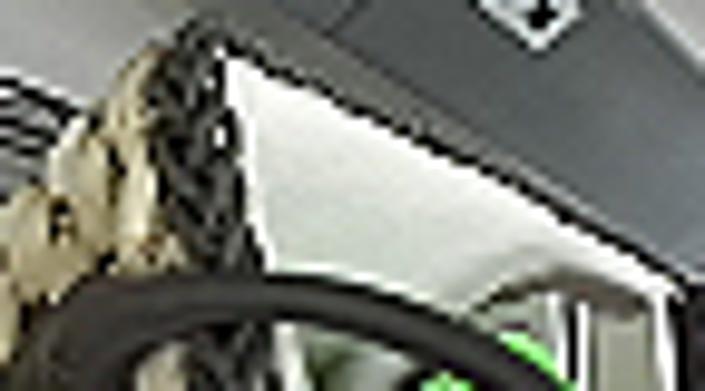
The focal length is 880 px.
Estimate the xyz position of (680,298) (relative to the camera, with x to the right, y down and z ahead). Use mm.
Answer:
(139, 44, 358)

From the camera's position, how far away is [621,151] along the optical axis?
1.861ft

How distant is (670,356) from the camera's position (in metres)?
0.342

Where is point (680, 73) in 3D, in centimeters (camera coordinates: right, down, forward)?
(20.3, -7.6, 52.2)

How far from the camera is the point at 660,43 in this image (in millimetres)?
499

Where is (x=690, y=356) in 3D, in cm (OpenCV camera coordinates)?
(13.8, 6.6, 34.3)

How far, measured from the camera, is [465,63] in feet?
1.573

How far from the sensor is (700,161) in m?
0.592

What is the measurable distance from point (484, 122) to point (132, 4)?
205mm

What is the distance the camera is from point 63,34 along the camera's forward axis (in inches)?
19.18

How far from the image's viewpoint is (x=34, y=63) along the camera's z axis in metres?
0.493

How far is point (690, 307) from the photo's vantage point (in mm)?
356

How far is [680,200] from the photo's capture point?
0.623m
